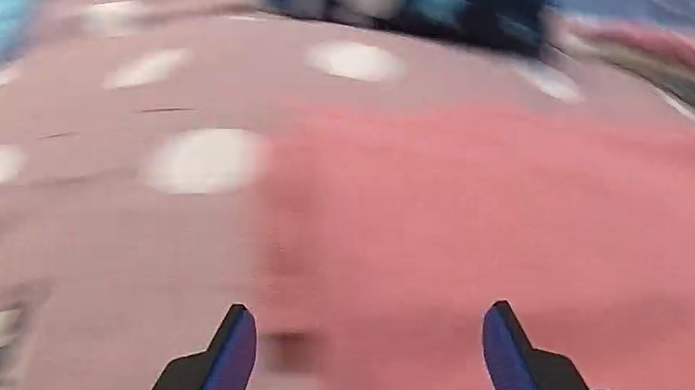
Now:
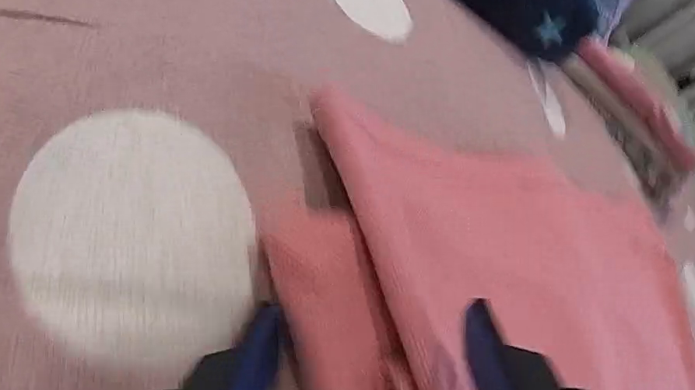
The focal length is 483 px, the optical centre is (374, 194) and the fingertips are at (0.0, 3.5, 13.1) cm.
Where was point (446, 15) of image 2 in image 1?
[438, 55]
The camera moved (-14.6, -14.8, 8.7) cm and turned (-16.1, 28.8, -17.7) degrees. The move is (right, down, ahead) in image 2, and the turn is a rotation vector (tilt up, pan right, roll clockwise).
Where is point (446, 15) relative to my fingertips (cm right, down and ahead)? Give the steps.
Match in image 1: (438, 55)
Lens distortion: small
Without the rotation = (438, 55) rotated by (16.1, -28.8, 17.7) degrees = (253, -129)
Disparity in x = 253 - 446 = -193 px
Pixels from centre = 253 - 374 = -121 px
Depth = (focal length * move right - pixels from centre * move ahead) / disparity = (483 * (-14.6) - (-121) * 8.7) / (-193) = (-7051.8 - (-1052.7)) / (-193) = -5999.1 / (-193) = 31.1 cm
Right of the camera: about 4.9 cm
Down from the camera: about -12.3 cm
Offset = (right, down, depth) - fingertips = (4.9, -12.3, 31.1) - (0.0, 3.5, 13.1) = (4.9, -15.8, 18.0) cm
If I closed now, would that point be between the fingertips? no
